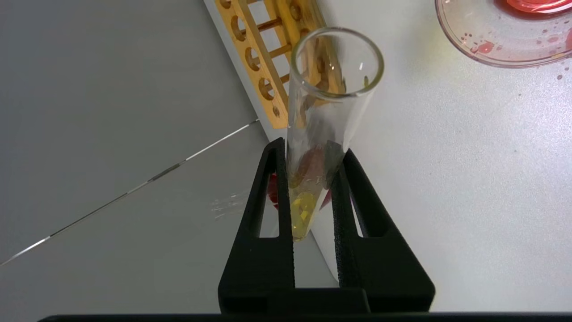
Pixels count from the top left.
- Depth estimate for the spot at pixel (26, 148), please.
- 13.6 in
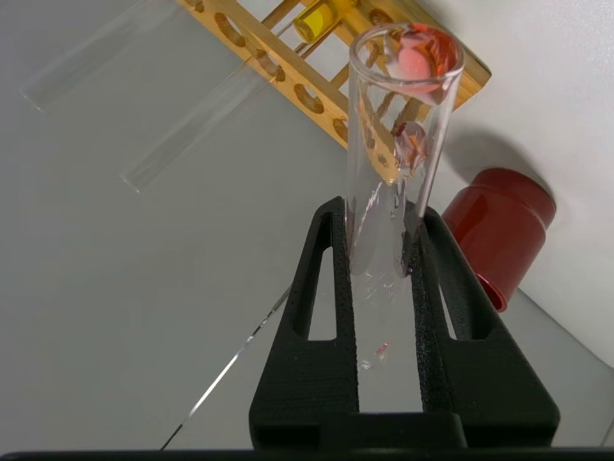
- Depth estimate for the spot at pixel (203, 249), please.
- 17.0 in
